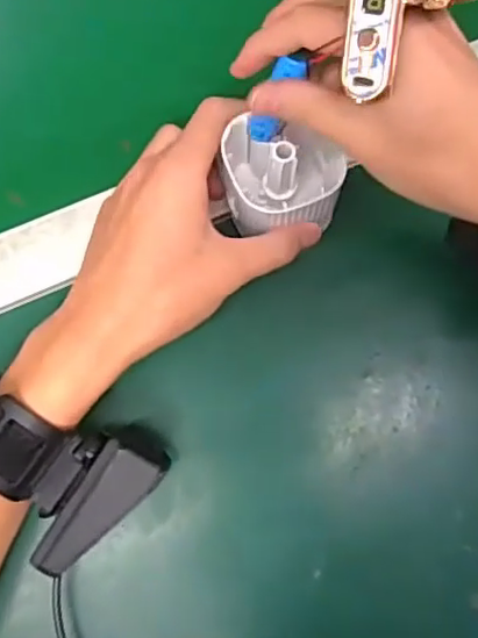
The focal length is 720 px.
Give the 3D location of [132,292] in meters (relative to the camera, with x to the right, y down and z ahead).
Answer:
(-0.047, -0.013, 0.314)

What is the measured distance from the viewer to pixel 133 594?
0.367m

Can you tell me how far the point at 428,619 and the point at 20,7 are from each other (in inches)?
16.30

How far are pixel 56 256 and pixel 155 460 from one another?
132mm

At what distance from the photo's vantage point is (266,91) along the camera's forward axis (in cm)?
29.4

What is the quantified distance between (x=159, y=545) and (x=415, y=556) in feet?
0.410

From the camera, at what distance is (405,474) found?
38.0 centimetres

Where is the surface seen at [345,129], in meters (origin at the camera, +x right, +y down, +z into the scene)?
(0.044, -0.078, 0.288)

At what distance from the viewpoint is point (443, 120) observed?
0.880 ft

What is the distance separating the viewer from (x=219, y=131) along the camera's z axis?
332 mm

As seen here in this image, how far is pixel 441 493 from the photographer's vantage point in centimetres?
38.1

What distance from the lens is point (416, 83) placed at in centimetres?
26.7

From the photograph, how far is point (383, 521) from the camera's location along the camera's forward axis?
377mm

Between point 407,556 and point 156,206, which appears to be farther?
point 407,556

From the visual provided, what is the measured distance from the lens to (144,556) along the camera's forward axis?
14.59 inches

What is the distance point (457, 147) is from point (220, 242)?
111mm

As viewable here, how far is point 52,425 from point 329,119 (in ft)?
0.573

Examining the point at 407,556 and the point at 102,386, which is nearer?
the point at 102,386

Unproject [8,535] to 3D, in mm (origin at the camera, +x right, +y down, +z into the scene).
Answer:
(-104, 95, 338)

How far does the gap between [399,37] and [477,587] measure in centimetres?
26.5
